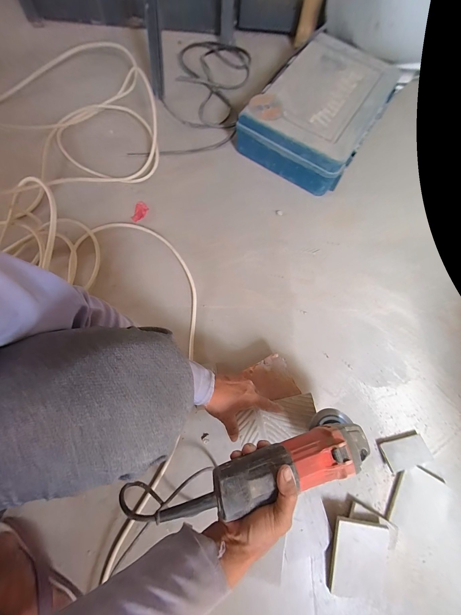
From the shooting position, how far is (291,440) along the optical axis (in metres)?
0.347

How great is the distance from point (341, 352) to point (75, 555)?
64.7cm

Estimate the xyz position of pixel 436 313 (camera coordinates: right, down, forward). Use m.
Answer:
(0.507, 0.015, 0.589)

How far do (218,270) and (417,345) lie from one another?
19.88 inches

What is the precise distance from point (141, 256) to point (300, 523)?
65.0 centimetres

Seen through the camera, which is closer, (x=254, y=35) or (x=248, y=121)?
(x=248, y=121)

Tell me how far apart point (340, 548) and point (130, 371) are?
0.542m

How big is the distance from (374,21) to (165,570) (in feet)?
3.821

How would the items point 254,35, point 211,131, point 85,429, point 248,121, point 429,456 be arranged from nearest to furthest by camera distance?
point 85,429 → point 429,456 → point 248,121 → point 211,131 → point 254,35

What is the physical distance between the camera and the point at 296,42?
0.855 m

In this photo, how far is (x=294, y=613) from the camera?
0.416m

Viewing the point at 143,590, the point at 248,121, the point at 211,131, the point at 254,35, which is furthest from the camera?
the point at 254,35

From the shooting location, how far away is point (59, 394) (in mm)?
154

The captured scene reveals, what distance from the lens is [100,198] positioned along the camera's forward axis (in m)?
0.633

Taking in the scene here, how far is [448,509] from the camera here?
1.515ft

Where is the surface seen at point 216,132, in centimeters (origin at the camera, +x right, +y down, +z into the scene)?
(-4.2, -53.4, 73.1)

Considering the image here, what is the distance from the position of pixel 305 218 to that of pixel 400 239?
0.257 metres

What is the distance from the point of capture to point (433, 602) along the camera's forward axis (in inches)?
16.75

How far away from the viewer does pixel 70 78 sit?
730 mm

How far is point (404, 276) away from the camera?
2.020ft

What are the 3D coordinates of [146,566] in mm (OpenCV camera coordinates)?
(-98, 300, 278)

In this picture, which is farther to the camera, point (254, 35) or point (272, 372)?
point (254, 35)

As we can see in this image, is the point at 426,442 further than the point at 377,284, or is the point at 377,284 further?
the point at 377,284
